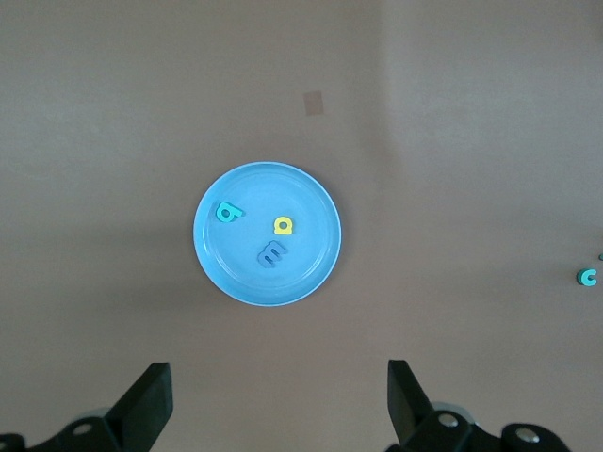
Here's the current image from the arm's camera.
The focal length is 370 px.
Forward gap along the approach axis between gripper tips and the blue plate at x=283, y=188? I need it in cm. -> 34cm
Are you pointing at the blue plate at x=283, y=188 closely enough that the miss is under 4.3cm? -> no
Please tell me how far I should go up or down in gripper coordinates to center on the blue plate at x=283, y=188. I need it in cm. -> 9cm up
